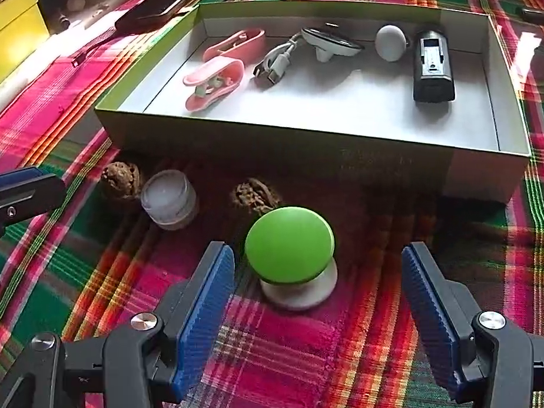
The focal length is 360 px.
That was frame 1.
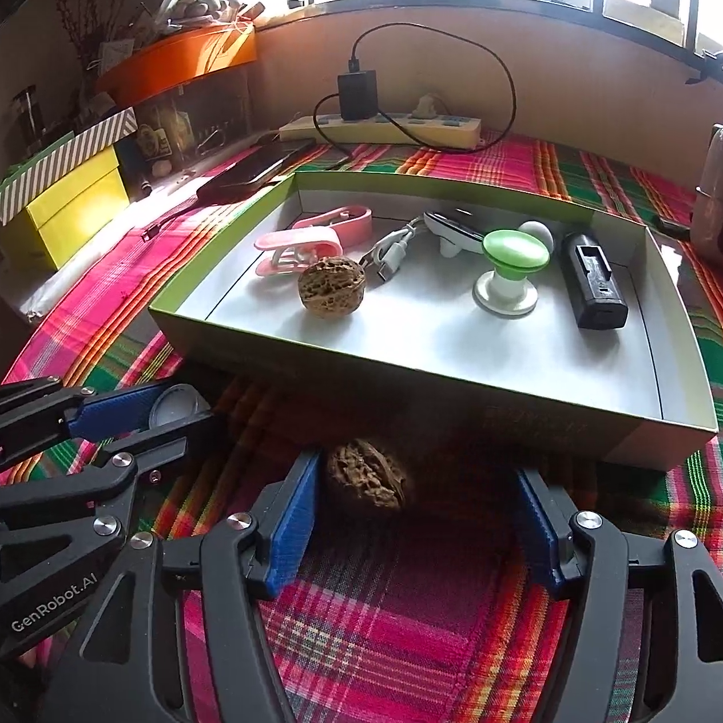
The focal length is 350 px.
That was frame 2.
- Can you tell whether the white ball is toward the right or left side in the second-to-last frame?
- right
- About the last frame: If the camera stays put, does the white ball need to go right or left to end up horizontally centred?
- left
